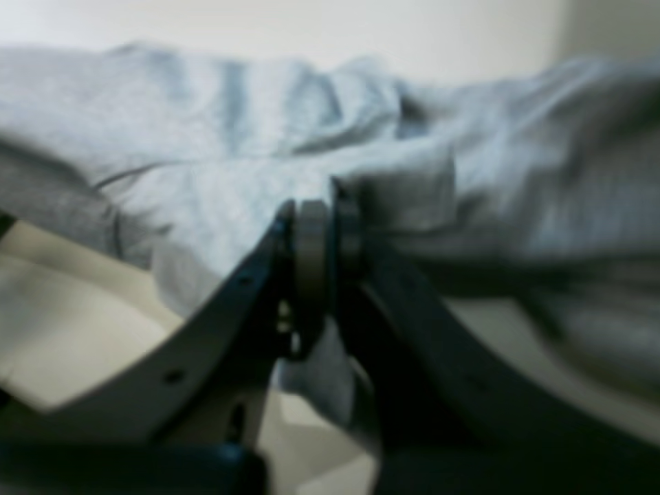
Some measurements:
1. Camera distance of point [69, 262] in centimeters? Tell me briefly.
It's about 27.6 centimeters away.
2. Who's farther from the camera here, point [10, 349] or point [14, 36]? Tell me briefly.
The more distant is point [14, 36].
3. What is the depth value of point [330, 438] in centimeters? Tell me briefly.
21.1 centimeters or so.
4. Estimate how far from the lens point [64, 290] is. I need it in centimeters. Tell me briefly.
Depth: 27.2 centimeters.
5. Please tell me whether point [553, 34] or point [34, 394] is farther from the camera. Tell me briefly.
Point [34, 394], it's more distant.
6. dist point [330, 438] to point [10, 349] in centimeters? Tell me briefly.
I get 24.9 centimeters.
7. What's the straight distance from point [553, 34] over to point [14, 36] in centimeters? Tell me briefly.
I get 44.2 centimeters.
